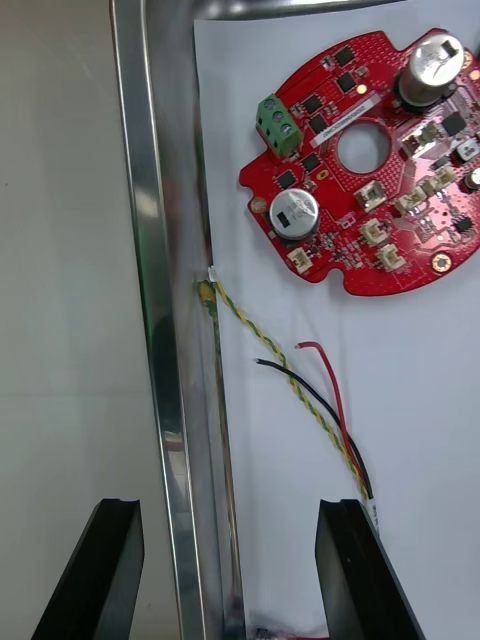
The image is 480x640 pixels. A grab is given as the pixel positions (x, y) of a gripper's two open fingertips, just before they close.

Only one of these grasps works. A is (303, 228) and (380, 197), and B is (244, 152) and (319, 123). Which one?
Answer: B

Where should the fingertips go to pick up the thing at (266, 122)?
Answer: [[239, 159], [316, 102]]

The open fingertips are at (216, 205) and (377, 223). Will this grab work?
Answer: Yes

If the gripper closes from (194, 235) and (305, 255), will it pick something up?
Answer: No

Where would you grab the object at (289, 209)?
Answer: [[243, 219], [346, 221]]

